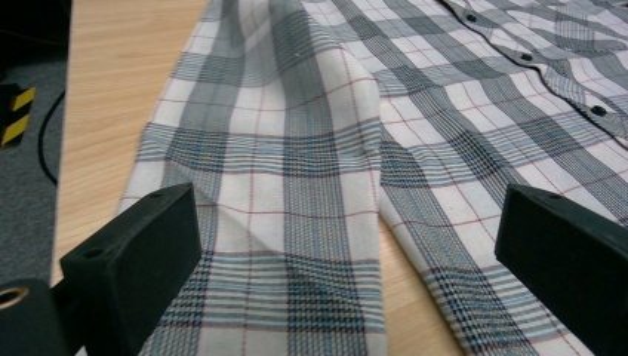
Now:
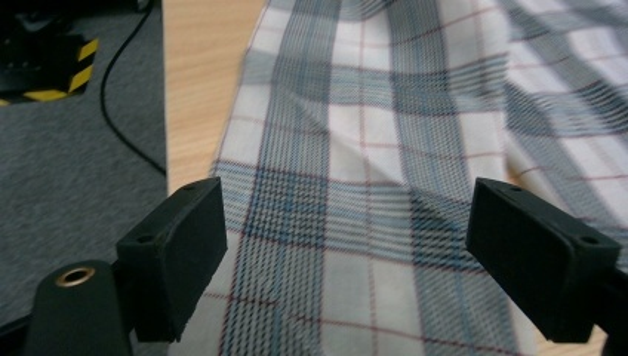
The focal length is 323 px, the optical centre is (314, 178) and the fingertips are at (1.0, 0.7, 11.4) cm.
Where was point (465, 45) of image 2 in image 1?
[345, 110]
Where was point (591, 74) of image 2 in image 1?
[461, 125]
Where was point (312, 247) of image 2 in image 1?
[189, 325]
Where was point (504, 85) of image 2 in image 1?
[380, 144]
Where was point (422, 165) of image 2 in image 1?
[303, 229]
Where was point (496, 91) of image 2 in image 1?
[372, 151]
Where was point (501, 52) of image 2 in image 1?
[373, 116]
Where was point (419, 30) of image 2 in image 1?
[309, 96]
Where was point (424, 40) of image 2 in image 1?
[312, 105]
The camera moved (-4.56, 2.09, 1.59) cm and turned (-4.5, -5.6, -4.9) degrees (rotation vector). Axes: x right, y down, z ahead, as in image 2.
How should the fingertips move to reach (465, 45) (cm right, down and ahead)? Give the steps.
In image 1: (345, 110)
Lens distortion: small
Corrected for the turn = (345, 110) rotated by (4.5, 5.6, 4.9) degrees = (385, 86)
Disparity in x = 385 - 465 = -80 px
Pixels from centre = 385 - 314 = 71 px
Depth = (focal length * move right - pixels from centre * move ahead) / disparity = (323 * (-4.56) - 71 * 1.59) / (-80) = (-1472.88 - 112.89) / (-80) = -1585.77 / (-80) = 19.8 cm
Right of the camera ≈ 9.4 cm
Down from the camera ≈ -8.2 cm
Offset = (right, down, depth) - fingertips = (9.4, -8.2, 19.8) - (1.0, 0.7, 11.4) = (8.4, -8.9, 8.4) cm
Would the fingertips close on that exact spot? no
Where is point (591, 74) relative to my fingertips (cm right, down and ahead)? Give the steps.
In image 1: (461, 125)
Lens distortion: small
Corrected for the turn = (461, 125) rotated by (4.5, 5.6, 4.9) degrees = (509, 110)
Disparity in x = 509 - 591 = -82 px
Pixels from centre = 509 - 314 = 195 px
Depth = (focal length * move right - pixels from centre * move ahead) / disparity = (323 * (-4.56) - 195 * 1.59) / (-82) = (-1472.88 - 310.05) / (-82) = -1782.93 / (-82) = 21.7 cm
Right of the camera ≈ 18.9 cm
Down from the camera ≈ -7.0 cm
Offset = (right, down, depth) - fingertips = (18.9, -7.0, 21.7) - (1.0, 0.7, 11.4) = (17.9, -7.7, 10.3) cm
Would the fingertips close on that exact spot? no
